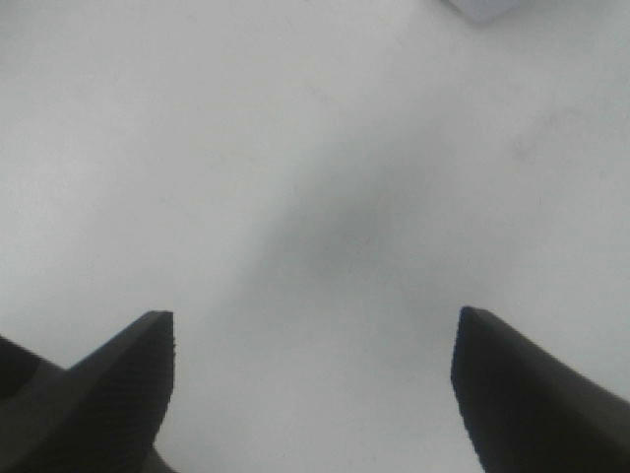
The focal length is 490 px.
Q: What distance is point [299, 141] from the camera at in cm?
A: 29.1 centimeters
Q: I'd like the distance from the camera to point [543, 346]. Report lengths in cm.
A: 33.0 centimeters
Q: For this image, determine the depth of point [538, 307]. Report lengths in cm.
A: 32.8 centimeters
